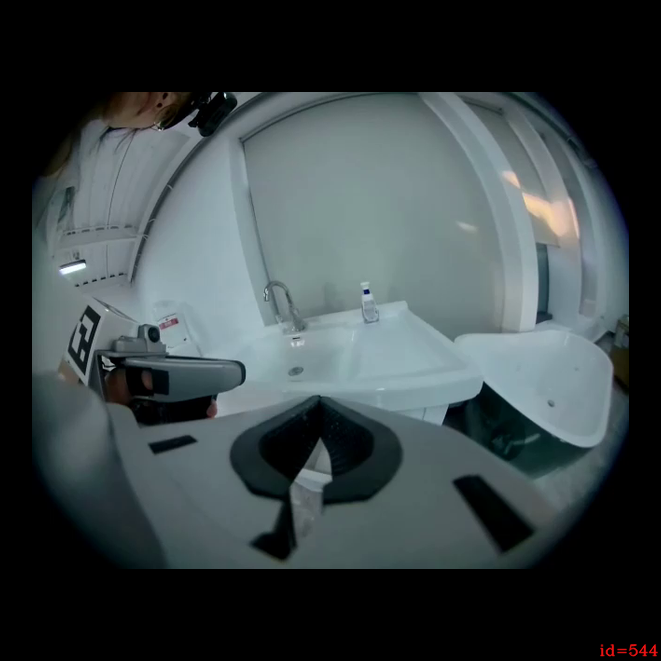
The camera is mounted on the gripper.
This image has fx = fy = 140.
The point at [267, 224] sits 73.5 cm from the camera.
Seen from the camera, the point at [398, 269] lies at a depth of 66.3 cm.
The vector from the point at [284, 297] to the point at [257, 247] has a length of 37.7 cm.
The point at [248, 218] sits 69.2 cm from the camera.
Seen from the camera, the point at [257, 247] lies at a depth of 77.8 cm.
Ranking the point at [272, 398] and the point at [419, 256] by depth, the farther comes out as the point at [419, 256].
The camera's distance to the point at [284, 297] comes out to 86.0 cm.
